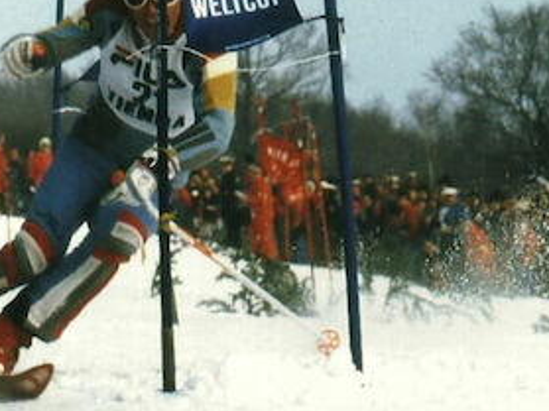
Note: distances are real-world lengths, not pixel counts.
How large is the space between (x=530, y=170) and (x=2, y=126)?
1308 cm

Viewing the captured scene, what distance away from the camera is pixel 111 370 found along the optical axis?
5323 mm

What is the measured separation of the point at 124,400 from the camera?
15.1ft

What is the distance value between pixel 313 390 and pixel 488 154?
27.8 metres

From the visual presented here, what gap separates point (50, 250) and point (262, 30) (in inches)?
51.7

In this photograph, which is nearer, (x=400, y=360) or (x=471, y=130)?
(x=400, y=360)

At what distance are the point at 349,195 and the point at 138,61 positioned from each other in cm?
111

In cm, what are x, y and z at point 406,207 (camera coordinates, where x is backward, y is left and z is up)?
(-1488, -169, -2)

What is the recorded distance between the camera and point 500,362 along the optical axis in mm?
5470

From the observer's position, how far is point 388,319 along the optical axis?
843cm

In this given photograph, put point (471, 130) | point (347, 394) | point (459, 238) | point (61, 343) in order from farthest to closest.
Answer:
point (471, 130), point (459, 238), point (61, 343), point (347, 394)

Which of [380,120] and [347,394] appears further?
[380,120]

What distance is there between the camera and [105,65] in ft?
17.0

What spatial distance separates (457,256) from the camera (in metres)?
11.6

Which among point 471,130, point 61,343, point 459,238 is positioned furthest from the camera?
point 471,130

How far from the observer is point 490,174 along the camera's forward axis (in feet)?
102

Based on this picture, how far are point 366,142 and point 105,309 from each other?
26.1m

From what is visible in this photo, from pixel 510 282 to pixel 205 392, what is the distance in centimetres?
582

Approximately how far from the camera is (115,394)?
4699 millimetres

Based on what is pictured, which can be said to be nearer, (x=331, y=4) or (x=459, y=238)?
(x=331, y=4)

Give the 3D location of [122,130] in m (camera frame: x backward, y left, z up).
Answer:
(-5.18, 0.69, 0.34)

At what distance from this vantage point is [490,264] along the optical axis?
10.4m

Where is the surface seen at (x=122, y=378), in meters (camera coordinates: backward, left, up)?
(-5.00, 0.66, -0.75)
